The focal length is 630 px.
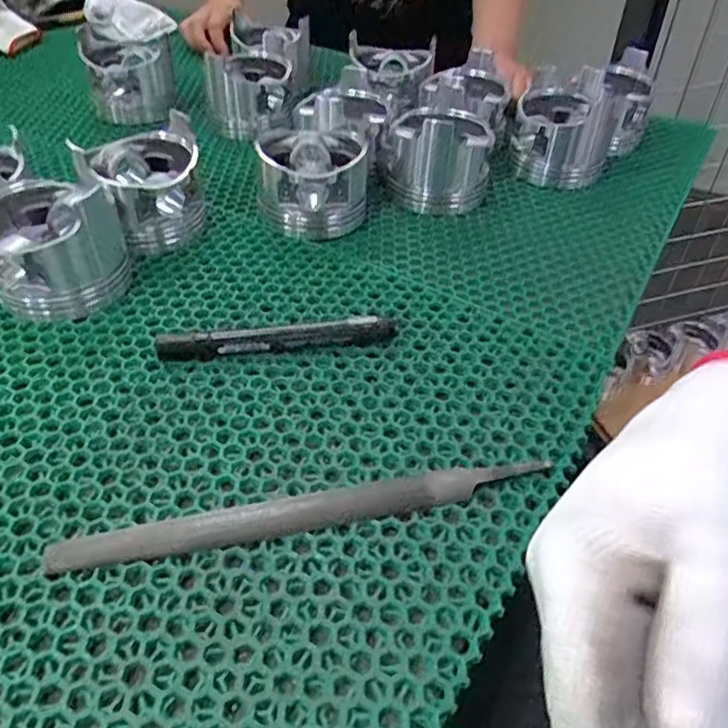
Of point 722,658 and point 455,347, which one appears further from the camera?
point 455,347

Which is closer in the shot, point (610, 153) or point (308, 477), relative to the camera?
point (308, 477)

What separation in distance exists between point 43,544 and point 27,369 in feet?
0.41

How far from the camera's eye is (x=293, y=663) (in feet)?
0.85

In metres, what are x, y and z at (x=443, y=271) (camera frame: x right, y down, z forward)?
(0.058, -0.068, 0.465)

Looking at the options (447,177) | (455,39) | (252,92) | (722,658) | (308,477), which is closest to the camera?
(722,658)

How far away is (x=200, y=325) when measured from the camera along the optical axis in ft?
1.34

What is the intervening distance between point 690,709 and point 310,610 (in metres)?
0.17

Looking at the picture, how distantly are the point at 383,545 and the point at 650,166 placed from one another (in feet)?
1.58

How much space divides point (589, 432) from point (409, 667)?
0.545ft

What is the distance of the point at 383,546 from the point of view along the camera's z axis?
0.30m

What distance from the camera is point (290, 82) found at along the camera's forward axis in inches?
24.07

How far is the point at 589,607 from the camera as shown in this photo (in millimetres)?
160

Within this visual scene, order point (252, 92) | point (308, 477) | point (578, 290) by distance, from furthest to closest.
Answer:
point (252, 92) → point (578, 290) → point (308, 477)

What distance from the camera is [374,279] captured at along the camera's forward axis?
449 millimetres

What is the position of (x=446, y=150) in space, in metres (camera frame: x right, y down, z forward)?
(0.063, -0.165, 0.488)

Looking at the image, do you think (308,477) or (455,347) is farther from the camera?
(455,347)

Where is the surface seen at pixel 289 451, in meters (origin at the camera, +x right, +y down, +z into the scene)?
(-0.040, 0.047, 0.337)

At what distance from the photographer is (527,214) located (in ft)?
1.76

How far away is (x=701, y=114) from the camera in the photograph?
89.9 centimetres

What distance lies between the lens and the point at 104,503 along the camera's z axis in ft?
1.02

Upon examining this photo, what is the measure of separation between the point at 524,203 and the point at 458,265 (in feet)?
0.40

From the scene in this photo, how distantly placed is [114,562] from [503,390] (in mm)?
225
